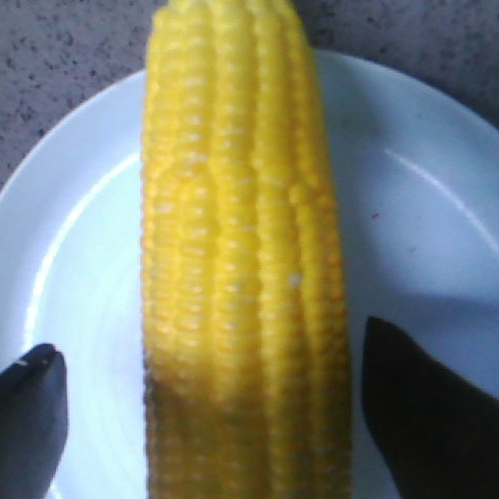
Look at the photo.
Which way along the image's horizontal axis does the plate near (x=441, y=197) need to go to meet the corn? Reply with left or right.
left

which way vertically in the image should the gripper go to back away from the plate near (x=441, y=197), down or up?
down

Will moving the gripper forward by 1 centimetre overshoot the plate near (x=441, y=197) at the fingertips?
no

